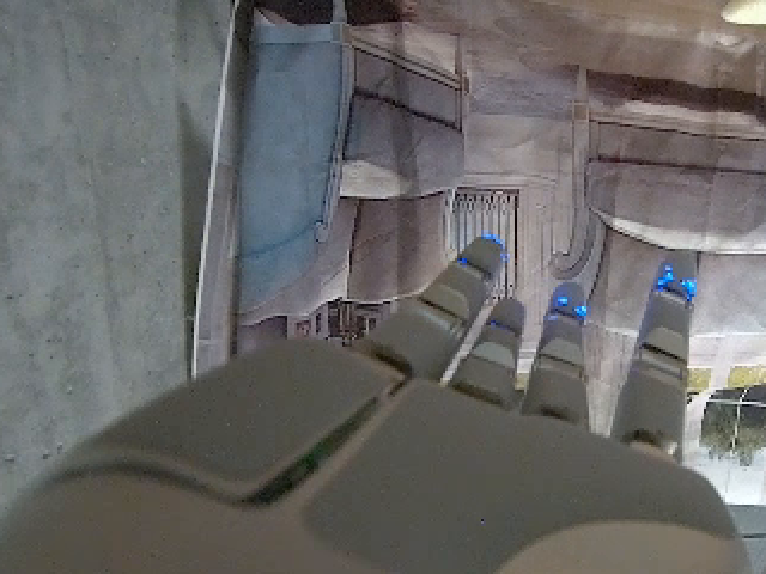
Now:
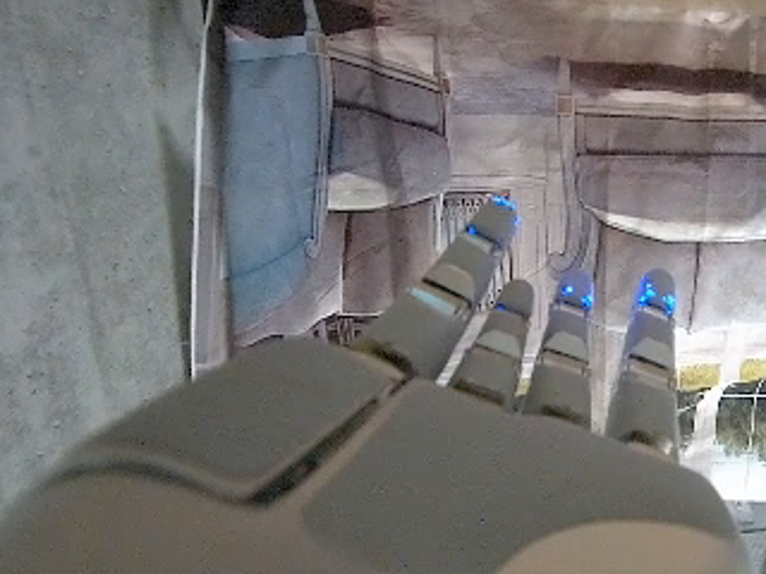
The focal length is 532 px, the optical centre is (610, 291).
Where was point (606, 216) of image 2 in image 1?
[613, 221]
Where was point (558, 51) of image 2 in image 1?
[578, 60]
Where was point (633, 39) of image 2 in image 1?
[648, 54]
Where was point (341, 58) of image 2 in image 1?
[364, 49]
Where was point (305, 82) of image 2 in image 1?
[327, 69]
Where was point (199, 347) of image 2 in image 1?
[203, 324]
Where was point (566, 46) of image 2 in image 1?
[585, 56]
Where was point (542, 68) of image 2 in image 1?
[560, 74]
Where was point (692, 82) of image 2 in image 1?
[702, 99]
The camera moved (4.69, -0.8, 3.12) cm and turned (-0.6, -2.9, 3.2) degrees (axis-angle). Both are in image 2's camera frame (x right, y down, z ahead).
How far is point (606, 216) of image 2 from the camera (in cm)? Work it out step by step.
Match in image 1: (613, 221)
Lens distortion: small
Corrected for the turn = (613, 221) rotated by (0.6, 2.9, -3.2) degrees = (636, 214)
Shift in x = 636 - 606 = 30 px
Pixels from centre = 636 - 610 = 26 px
Depth = (focal length · move right - pixels from centre · move ahead) / shift = (532 · 4.69 - 26 · 3.12) / 30 = (2495.08 - 81.12) / 30 = 2413.96 / 30 = 80.5 cm
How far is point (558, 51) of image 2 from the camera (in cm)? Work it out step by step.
Match in image 1: (578, 60)
Lens distortion: small, but non-square pixels can throw off triangulation
Depth ≈ 75.2 cm
